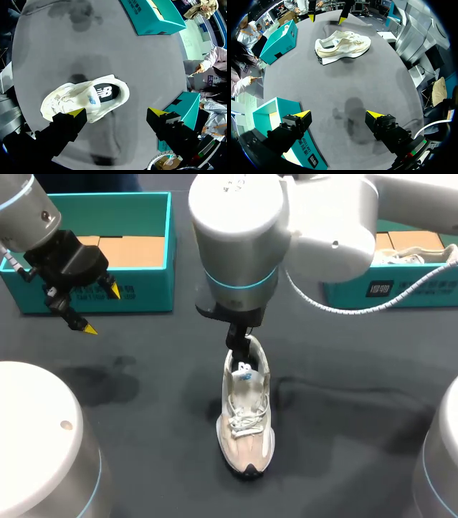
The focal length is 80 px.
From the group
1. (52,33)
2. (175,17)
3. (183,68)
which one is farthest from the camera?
(183,68)

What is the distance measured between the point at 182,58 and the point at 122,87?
546mm

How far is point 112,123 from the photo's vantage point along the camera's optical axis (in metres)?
0.314

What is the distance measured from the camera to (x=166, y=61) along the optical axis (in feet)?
1.234

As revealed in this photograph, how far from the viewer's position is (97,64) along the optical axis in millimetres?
282

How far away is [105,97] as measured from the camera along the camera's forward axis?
250 mm

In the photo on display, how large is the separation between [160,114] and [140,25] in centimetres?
34.3

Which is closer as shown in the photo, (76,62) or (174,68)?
(76,62)

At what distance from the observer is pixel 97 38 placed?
10.76 inches

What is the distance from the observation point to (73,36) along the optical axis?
0.247 m

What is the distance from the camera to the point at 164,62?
37.2cm

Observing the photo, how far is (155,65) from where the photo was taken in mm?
353

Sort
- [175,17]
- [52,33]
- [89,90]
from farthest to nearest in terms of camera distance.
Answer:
[175,17]
[52,33]
[89,90]

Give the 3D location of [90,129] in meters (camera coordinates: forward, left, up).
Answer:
(0.289, 0.092, -0.176)

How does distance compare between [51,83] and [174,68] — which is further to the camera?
[174,68]

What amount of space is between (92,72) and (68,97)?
11.9 centimetres

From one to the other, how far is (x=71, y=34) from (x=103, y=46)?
0.133 m

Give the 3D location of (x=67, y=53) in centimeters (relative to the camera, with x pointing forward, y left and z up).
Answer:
(24.9, 16.1, 10.5)

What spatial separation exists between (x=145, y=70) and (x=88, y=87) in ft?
0.814

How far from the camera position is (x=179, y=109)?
0.325 m

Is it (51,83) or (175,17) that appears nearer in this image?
(51,83)

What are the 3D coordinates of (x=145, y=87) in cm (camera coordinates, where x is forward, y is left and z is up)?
(34.3, -13.4, -1.0)

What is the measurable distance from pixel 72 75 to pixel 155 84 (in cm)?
34.6
